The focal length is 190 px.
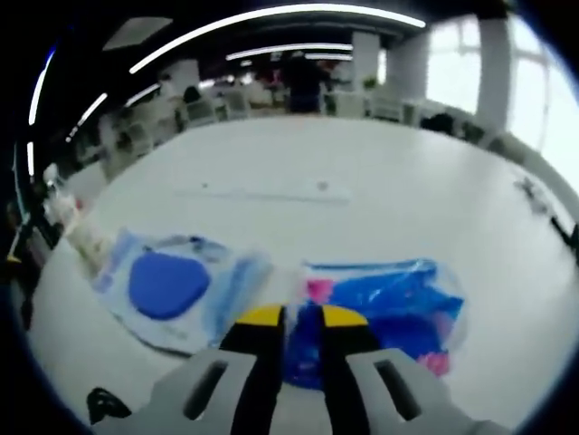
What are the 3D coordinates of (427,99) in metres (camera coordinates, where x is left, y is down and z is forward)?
(-2.534, -2.382, 2.560)

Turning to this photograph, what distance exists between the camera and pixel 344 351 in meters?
0.065

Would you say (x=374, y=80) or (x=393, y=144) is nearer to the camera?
(x=393, y=144)

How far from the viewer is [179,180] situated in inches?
13.24

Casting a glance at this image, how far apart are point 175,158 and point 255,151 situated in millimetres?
264

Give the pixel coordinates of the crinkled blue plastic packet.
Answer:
(384, 303)

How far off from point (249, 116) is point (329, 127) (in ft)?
6.304

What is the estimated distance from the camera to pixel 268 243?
0.202m

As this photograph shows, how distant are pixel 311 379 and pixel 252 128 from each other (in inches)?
26.87

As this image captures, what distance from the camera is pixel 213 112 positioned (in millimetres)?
2159

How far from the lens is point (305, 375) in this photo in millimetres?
94

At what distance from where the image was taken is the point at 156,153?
1.814 feet

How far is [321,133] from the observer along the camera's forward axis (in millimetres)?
502

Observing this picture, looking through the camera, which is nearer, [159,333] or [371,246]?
[159,333]

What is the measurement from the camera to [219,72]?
7.938ft

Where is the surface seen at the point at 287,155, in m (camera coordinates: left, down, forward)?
(0.022, -0.135, 0.382)

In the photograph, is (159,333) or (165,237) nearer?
(159,333)

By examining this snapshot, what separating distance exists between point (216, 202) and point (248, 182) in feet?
0.211
